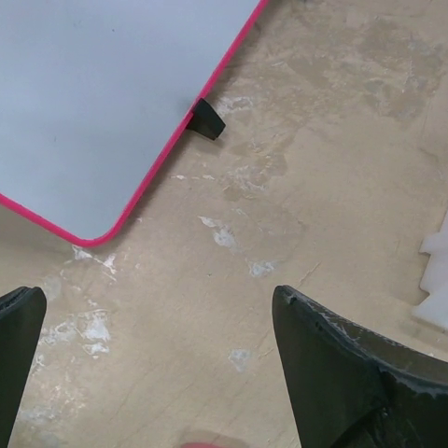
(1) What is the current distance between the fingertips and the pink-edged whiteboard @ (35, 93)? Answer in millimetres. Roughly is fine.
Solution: 164
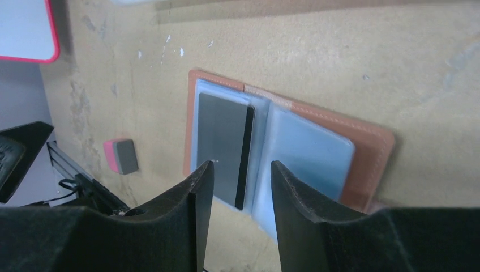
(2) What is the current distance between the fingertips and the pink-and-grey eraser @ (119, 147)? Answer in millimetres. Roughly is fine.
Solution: 217
